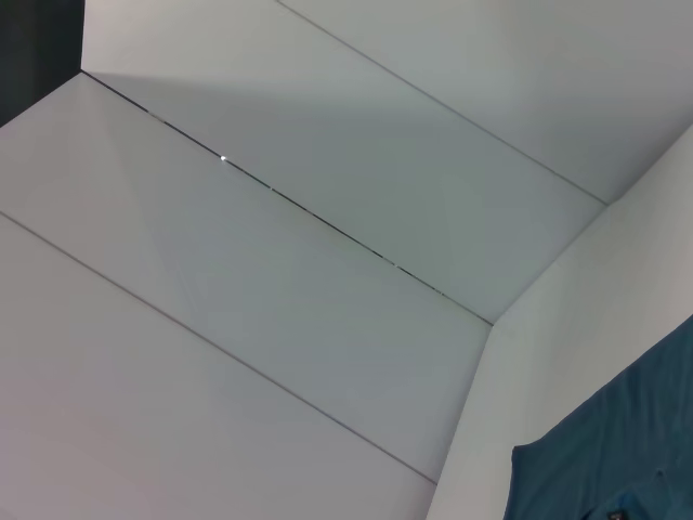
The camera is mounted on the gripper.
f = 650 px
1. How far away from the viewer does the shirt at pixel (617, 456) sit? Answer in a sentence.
The shirt at pixel (617, 456) sits about 64.0 centimeters away.
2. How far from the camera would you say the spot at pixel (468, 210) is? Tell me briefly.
Estimated at 132.1 centimeters.
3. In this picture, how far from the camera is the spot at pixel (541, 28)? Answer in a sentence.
That's 106.2 centimeters.
